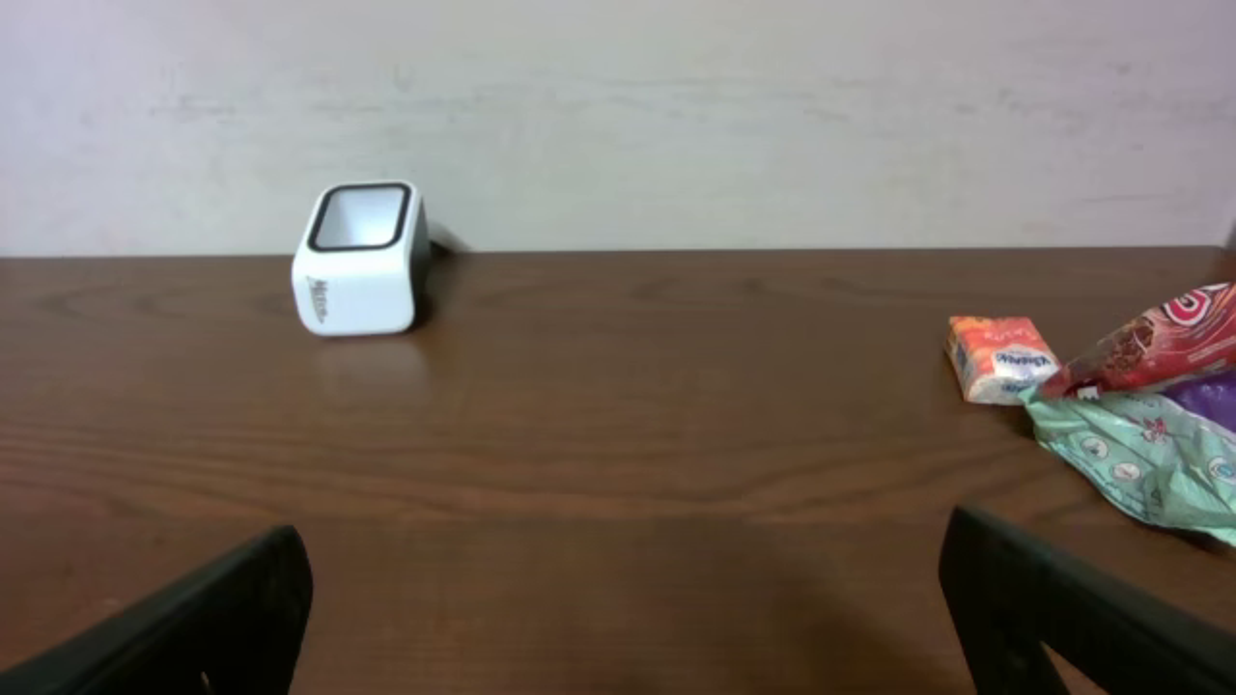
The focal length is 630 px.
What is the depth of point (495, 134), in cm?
56.5
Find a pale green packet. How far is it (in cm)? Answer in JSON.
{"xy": [1151, 452], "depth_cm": 31.1}
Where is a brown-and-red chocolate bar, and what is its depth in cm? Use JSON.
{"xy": [1173, 344], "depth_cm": 31.5}
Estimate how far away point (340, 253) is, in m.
0.46
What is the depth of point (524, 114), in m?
0.56
